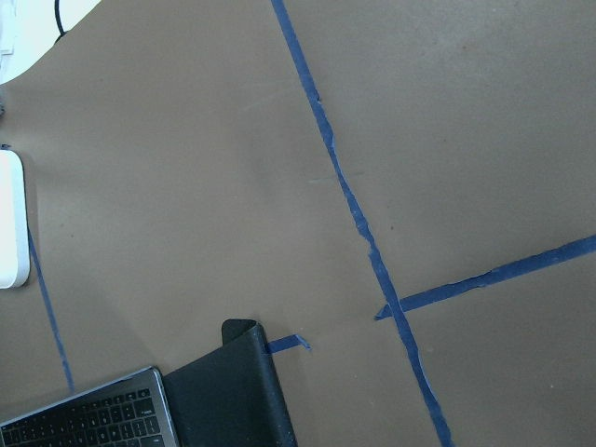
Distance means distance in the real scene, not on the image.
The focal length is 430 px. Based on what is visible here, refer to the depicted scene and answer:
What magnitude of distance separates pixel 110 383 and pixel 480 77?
1.402 ft

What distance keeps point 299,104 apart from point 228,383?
0.836 ft

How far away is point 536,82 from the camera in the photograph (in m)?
0.28

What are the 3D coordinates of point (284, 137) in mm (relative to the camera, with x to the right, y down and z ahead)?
(-13, -73, 369)

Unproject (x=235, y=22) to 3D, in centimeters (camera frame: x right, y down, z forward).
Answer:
(-5.8, -18.0, 38.9)

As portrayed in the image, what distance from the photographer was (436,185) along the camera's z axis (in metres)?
0.32

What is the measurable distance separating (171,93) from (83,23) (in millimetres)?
158

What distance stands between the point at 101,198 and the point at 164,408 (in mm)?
230

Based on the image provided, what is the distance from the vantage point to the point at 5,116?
21.35 inches

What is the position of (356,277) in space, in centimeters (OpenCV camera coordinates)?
(4.5, 4.4, 34.3)

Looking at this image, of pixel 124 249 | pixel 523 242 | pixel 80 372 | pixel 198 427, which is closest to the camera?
pixel 523 242

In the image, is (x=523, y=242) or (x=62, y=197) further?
(x=62, y=197)

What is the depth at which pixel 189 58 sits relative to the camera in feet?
1.35

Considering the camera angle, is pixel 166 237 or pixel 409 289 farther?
pixel 166 237

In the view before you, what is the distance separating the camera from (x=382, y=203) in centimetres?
33.3

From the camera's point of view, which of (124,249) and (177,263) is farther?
(124,249)

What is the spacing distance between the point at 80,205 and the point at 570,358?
1.583 ft

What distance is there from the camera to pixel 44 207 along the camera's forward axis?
513 mm

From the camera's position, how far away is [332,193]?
35.0 cm

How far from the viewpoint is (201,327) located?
1.353 ft

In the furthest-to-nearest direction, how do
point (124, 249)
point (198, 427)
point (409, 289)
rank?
point (124, 249)
point (198, 427)
point (409, 289)

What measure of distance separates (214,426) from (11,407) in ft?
1.08

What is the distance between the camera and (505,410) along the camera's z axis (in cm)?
29.8
